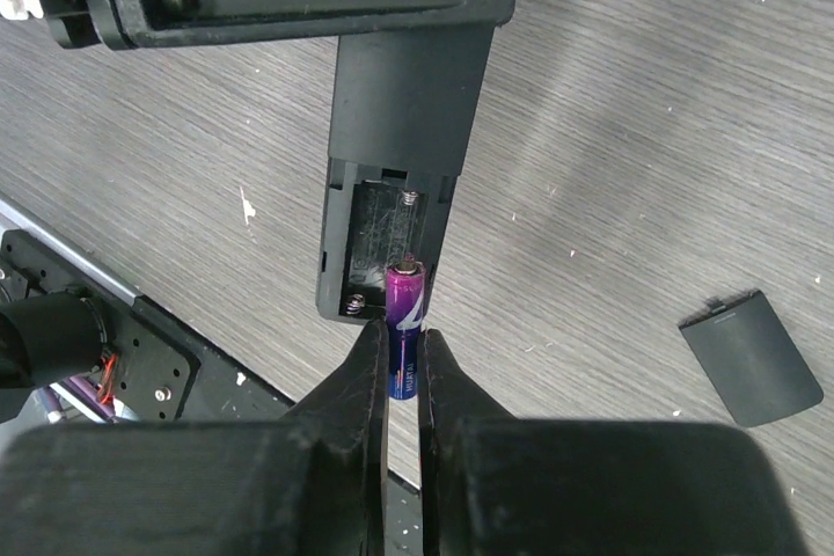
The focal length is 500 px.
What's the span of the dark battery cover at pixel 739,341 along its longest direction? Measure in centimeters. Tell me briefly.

Roughly 5.9 centimeters at its longest.

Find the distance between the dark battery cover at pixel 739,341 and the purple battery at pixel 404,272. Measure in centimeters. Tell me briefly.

Straight line: 17.7 centimeters.

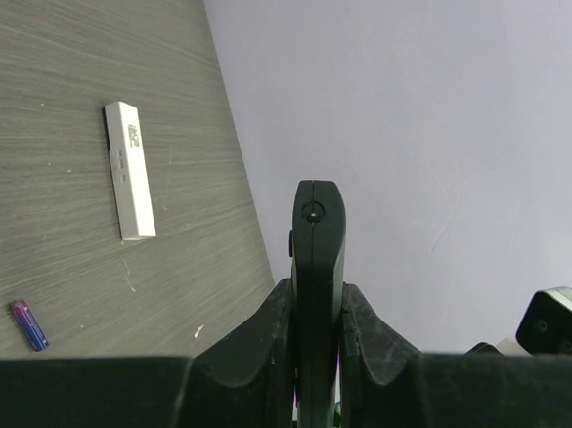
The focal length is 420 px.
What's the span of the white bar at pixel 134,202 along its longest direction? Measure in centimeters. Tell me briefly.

Roughly 15.2 centimeters at its longest.

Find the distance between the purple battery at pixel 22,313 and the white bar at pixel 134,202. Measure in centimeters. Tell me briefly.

Straight line: 16.0 centimeters.

